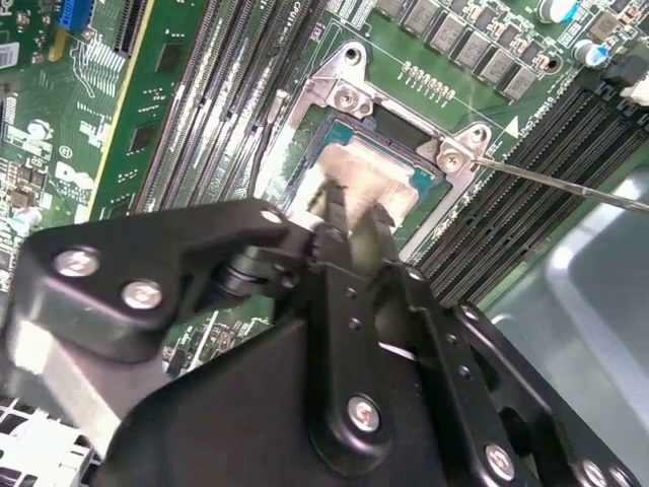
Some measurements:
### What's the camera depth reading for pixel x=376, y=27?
about 133 millimetres

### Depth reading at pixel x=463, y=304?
about 120 millimetres

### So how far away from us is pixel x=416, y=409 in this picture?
about 78 millimetres

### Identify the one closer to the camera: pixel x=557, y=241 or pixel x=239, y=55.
pixel x=239, y=55

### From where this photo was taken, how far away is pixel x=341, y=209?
about 139 millimetres

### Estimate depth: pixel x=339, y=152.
about 148 millimetres

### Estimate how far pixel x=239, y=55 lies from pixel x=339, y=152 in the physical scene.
about 48 millimetres

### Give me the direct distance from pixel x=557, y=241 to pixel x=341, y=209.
about 104 millimetres

